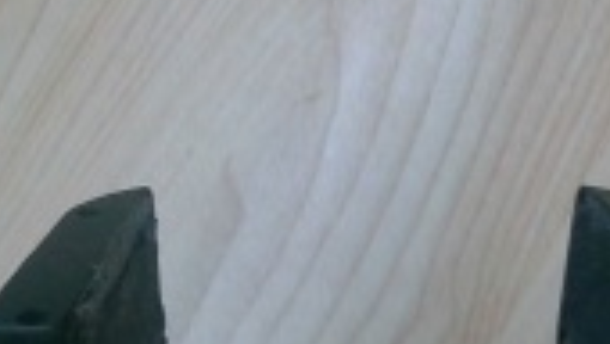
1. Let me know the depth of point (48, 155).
22.9 cm
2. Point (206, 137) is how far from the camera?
21.9 cm
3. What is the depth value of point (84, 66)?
23.9 cm
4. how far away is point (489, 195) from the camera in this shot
19.3 cm
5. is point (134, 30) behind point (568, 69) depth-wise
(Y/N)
Y
